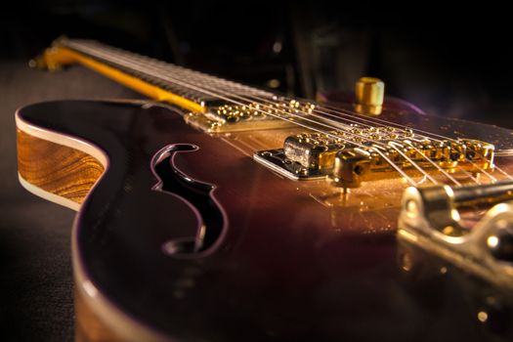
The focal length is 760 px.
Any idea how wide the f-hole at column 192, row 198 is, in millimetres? 43 millimetres
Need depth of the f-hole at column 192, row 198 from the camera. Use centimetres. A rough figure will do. 42 centimetres
